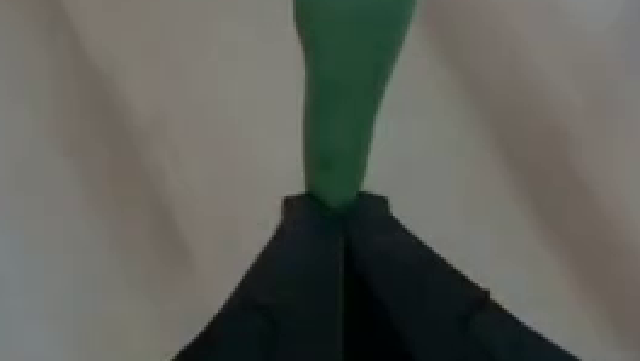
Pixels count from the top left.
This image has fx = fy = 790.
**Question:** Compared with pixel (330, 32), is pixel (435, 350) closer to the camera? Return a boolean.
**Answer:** True

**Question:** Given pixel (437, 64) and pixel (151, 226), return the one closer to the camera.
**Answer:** Pixel (151, 226), by the look of it.

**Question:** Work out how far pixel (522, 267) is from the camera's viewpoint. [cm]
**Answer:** Roughly 26.8 cm from the viewpoint.

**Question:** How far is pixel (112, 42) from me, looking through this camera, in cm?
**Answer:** Roughly 25.1 cm.

